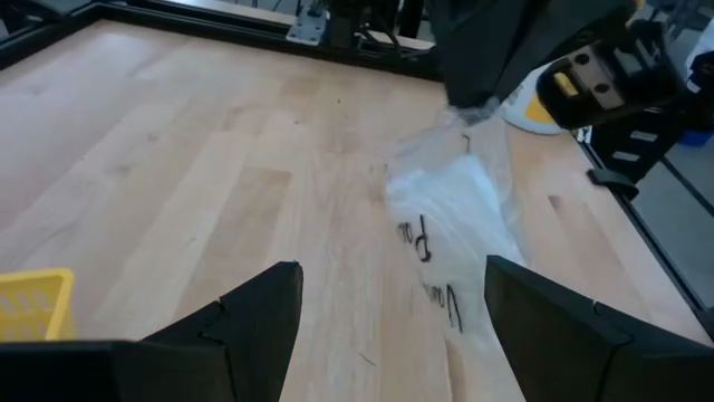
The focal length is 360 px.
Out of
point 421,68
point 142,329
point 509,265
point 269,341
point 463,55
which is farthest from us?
point 421,68

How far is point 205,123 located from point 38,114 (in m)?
0.157

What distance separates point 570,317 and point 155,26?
0.654 m

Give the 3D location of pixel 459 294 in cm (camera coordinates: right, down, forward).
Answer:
(3.3, 3.0, 11.9)

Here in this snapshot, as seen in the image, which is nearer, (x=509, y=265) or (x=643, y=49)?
(x=509, y=265)

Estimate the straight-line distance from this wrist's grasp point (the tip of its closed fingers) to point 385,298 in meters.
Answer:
0.172

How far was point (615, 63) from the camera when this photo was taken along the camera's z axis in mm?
171

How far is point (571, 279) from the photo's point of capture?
1.040 ft

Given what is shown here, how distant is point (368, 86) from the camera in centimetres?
51.7

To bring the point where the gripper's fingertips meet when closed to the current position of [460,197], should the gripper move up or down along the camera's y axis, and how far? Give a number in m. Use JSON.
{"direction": "up", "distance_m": 0.022}

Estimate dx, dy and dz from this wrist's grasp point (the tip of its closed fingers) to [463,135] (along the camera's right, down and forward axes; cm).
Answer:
(2.5, -4.2, 1.2)

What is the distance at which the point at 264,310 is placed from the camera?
73mm

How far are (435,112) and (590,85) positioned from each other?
322mm

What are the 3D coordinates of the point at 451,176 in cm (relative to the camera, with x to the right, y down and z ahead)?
(3.0, -0.9, 12.0)

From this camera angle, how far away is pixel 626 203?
416 mm

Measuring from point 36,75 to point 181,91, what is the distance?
153 millimetres

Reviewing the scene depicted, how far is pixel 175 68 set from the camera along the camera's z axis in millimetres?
466

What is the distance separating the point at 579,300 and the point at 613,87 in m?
0.149

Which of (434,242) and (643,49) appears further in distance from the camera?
(643,49)

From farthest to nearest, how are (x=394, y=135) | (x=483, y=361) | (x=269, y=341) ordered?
(x=394, y=135) → (x=483, y=361) → (x=269, y=341)

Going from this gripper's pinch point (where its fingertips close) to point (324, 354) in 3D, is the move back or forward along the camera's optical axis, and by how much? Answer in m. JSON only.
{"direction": "forward", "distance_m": 0.126}

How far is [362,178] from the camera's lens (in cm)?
37.0

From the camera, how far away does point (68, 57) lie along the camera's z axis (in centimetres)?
44.2

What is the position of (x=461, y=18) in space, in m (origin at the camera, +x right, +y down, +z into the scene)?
(0.036, -0.066, 0.127)

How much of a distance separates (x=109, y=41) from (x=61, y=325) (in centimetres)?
46.9

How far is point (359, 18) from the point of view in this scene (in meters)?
0.536
